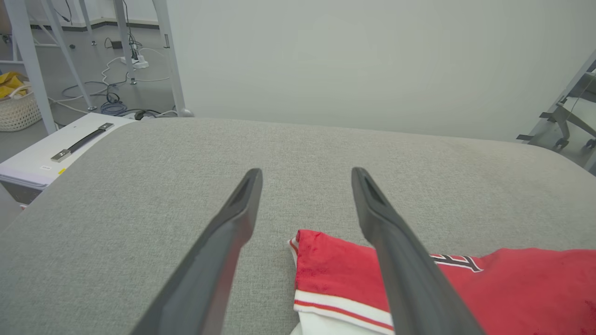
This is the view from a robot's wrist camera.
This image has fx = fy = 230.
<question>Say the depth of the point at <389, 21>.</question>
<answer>55.8 centimetres</answer>
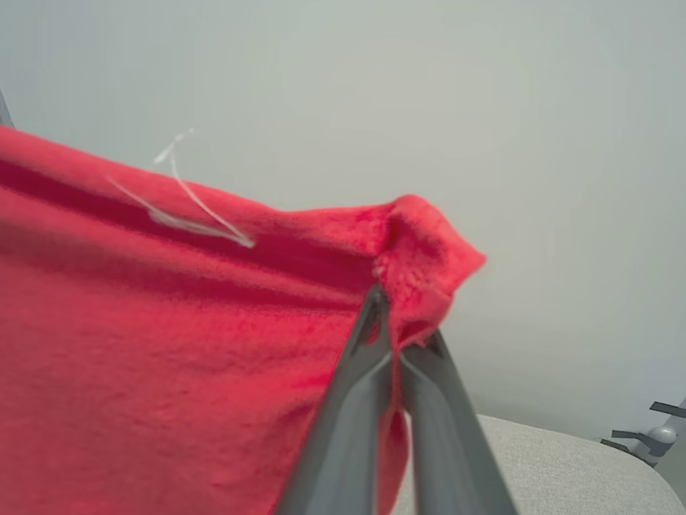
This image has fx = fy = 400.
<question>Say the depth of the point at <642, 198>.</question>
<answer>44.0 centimetres</answer>
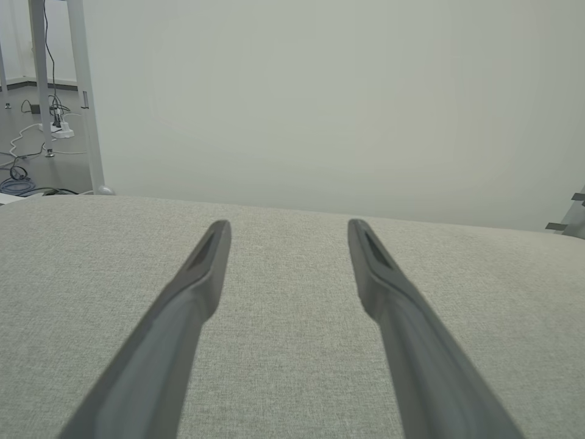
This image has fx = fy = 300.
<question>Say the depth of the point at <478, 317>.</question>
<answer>31.6 centimetres</answer>
